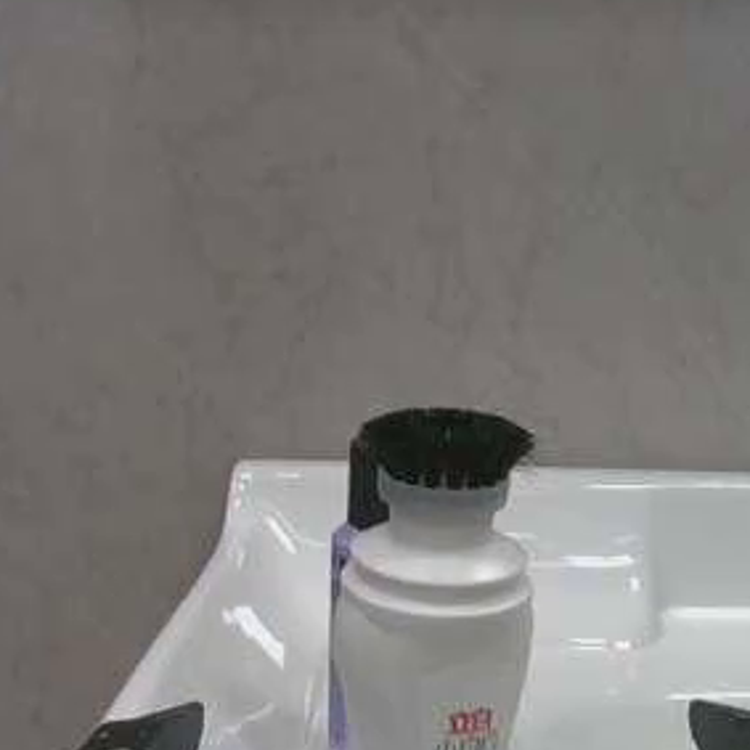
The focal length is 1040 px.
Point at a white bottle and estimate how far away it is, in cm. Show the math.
Pixel: (435, 653)
Edge pixels: (335, 638), (525, 655)
Size in pixels = √((525 - 335)² + (655 - 638)²) = 191 px
Actual size ≈ 4.0 cm
Depth = focal length × actual size / size in pixels = 1040 × 4.0 / 191 = 21.8 cm
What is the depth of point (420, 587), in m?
0.207
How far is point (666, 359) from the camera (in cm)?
53.8
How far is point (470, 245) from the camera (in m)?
0.526
